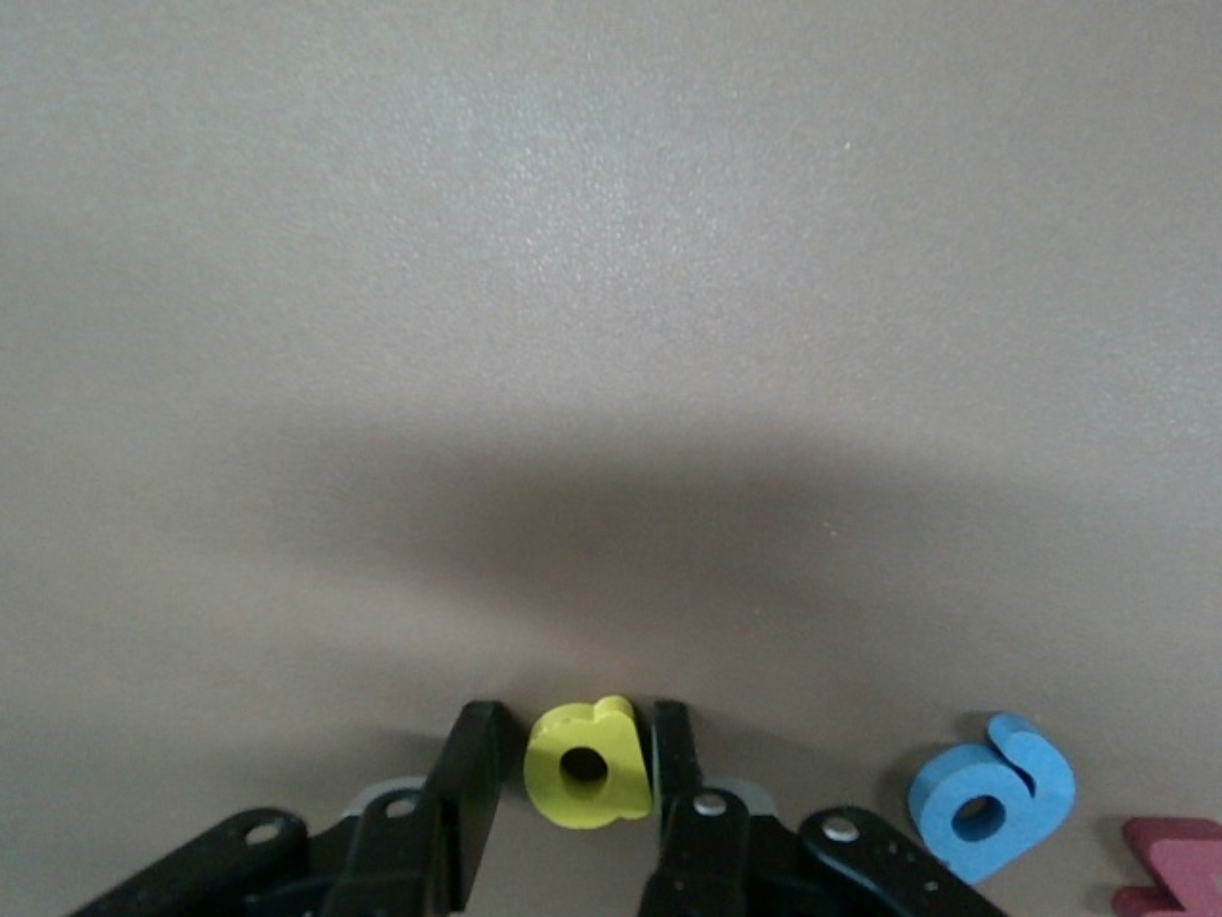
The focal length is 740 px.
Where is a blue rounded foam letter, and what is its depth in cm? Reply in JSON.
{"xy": [991, 797], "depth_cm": 15.5}
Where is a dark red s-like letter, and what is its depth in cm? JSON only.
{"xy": [1179, 864], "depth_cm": 15.3}
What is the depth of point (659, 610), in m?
0.15
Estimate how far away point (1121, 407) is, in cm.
14.5
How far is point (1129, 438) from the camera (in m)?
0.15
